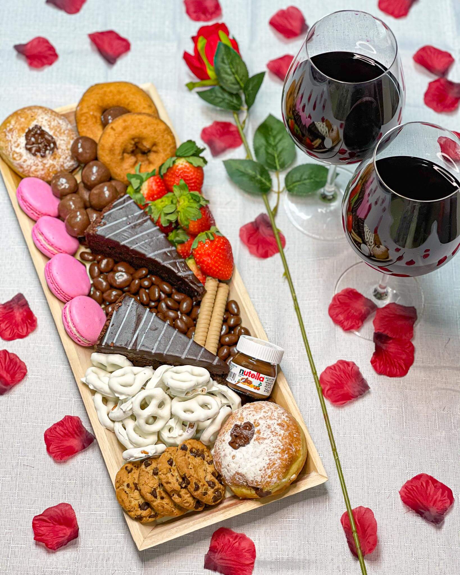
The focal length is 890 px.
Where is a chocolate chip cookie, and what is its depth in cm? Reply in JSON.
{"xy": [199, 471], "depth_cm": 68.9}
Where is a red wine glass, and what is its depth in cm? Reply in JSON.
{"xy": [340, 107], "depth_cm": 65.5}
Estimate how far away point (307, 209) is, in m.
0.832
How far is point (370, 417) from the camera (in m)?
0.763
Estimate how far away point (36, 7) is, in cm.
91.4
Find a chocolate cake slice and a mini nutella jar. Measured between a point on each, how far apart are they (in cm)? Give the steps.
Chocolate cake slice: pixel (153, 341), depth ≈ 73.6 cm
Mini nutella jar: pixel (254, 367), depth ≈ 71.9 cm
Difference in the image plane ≈ 8.5 cm
Depth difference = 73.6 - 71.9 = 1.7 cm
Straight-line distance = √(difference in the image plane² + depth difference²) = √(8.5² + 1.7²) = 8.7 cm
